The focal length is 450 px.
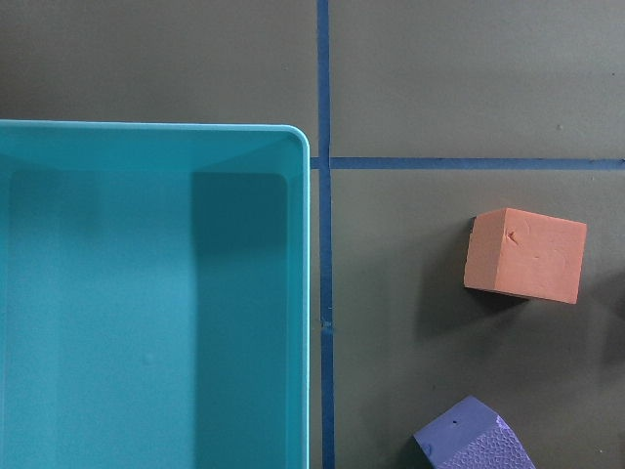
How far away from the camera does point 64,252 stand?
0.365 meters

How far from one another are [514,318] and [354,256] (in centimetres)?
14.9

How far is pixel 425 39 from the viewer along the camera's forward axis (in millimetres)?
396

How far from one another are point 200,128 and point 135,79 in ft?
0.476

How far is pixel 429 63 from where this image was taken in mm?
395

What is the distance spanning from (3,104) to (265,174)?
22.1 cm

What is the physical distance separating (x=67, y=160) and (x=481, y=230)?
0.329 m

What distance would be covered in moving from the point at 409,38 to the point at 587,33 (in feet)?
0.539

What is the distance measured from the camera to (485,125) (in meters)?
0.397

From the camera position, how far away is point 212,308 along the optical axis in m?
0.372

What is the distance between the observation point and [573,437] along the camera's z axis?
39.1 cm

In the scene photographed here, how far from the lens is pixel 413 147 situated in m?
0.391

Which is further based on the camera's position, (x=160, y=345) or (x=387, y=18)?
(x=387, y=18)

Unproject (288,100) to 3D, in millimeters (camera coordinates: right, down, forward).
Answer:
(-20, -116, 385)

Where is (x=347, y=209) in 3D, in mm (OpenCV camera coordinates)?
(29, -23, 385)

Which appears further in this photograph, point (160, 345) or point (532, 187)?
point (532, 187)

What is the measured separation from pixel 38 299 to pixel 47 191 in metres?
0.088

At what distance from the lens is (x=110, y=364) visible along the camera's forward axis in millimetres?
365

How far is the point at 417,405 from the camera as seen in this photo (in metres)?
0.382

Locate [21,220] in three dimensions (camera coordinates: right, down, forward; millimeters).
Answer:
(-234, -13, 364)
